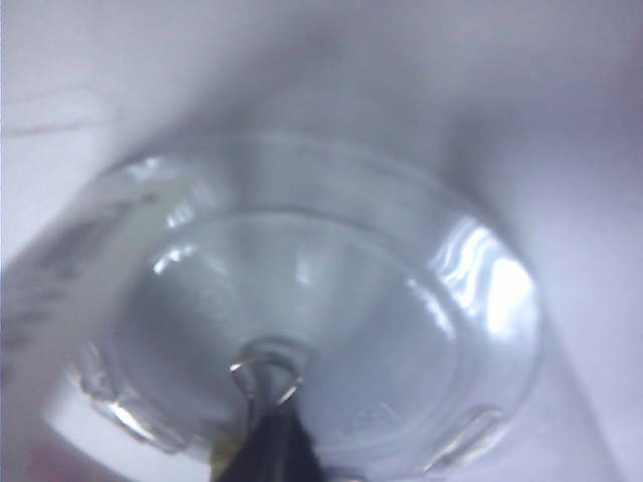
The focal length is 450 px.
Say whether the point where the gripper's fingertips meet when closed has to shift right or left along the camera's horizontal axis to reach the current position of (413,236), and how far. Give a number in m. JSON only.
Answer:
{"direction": "right", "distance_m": 0.032}

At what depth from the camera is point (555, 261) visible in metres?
0.12

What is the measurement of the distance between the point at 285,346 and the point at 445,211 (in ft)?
0.22

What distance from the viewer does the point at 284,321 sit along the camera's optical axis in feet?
0.46

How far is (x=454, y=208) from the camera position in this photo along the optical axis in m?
0.12

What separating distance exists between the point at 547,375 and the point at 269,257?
0.318 feet

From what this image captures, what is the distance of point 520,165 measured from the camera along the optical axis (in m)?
0.10

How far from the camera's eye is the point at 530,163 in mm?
102

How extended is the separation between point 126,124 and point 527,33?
8.7 centimetres

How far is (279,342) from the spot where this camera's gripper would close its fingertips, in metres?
0.05

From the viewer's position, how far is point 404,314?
13.8 centimetres

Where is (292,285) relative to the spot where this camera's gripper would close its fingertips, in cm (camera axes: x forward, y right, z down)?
(3.9, -0.2, -2.5)

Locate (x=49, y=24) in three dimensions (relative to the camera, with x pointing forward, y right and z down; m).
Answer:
(0.094, -0.058, -0.045)

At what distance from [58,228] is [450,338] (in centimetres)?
12.0

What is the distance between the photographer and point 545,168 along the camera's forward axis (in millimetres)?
102

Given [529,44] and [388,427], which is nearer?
[529,44]

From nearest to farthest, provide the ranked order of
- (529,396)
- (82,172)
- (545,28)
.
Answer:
(545,28)
(82,172)
(529,396)

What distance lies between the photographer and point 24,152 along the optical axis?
0.370ft

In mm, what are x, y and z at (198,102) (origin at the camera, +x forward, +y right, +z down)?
(101, -29, -31)

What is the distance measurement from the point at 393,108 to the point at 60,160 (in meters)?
0.08

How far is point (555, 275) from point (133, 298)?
123 millimetres

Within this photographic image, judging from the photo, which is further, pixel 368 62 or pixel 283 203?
pixel 283 203

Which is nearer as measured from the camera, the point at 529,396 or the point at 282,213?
the point at 282,213

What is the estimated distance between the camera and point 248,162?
117 millimetres

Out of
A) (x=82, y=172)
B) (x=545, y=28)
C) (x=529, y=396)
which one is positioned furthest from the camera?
(x=529, y=396)

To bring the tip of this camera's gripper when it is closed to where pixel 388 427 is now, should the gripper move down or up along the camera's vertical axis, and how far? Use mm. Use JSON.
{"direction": "down", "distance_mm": 28}

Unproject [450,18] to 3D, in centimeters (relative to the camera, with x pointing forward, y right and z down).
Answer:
(8.7, 2.3, -4.2)
